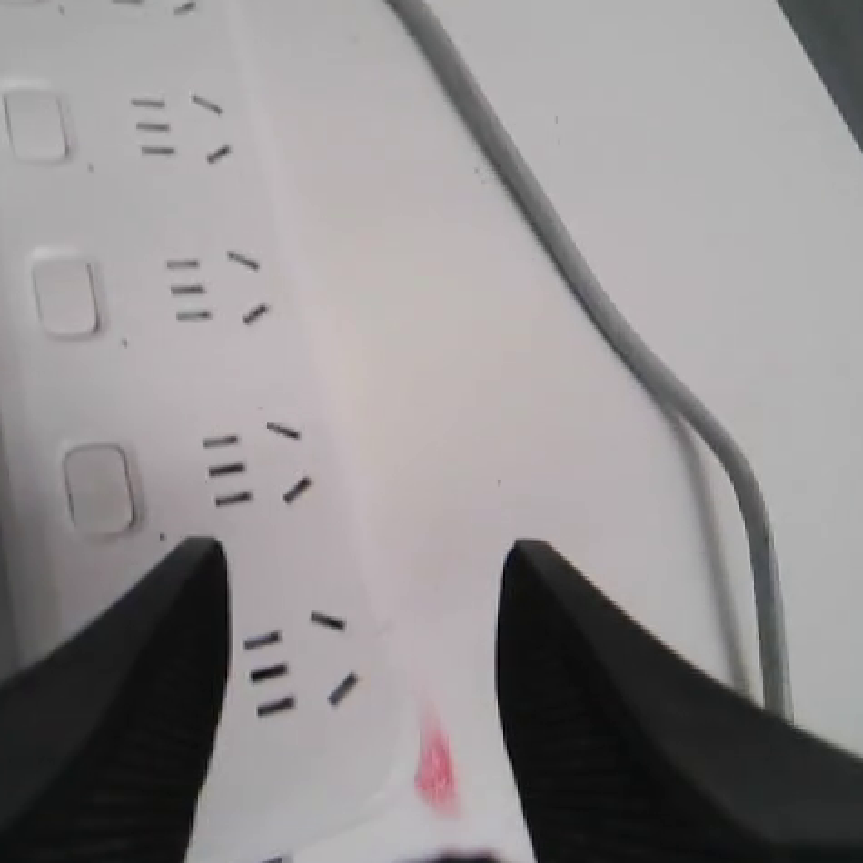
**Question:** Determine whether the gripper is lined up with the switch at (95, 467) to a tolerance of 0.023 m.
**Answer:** no

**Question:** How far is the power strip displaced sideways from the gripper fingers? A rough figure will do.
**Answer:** left by 0.04 m

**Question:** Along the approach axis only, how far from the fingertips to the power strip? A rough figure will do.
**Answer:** 0.07 m

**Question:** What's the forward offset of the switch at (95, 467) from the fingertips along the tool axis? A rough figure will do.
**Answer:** 0.06 m

